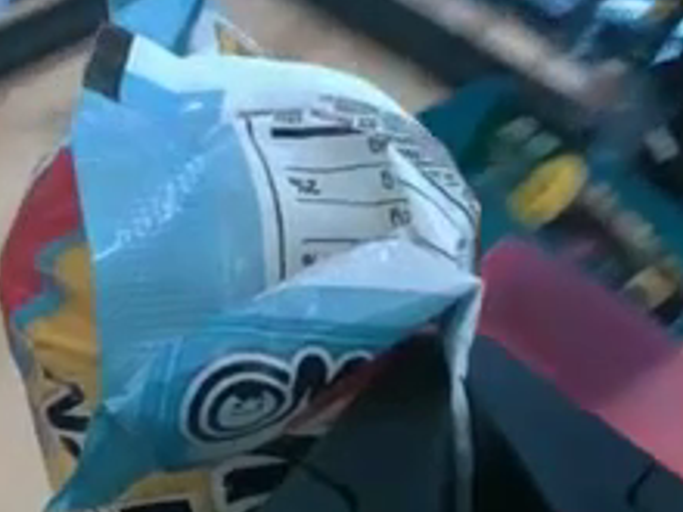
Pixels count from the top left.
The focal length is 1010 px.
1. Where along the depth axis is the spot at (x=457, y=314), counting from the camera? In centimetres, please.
10.3 centimetres, roughly.
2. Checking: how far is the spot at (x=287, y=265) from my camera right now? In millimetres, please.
104 millimetres or so.
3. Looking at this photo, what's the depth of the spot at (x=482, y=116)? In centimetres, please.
Approximately 59.7 centimetres.
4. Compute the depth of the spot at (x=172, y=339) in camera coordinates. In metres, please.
0.101 metres or so.
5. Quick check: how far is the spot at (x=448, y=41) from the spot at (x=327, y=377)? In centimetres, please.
Estimated: 71.2 centimetres.
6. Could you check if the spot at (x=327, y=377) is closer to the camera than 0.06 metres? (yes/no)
No
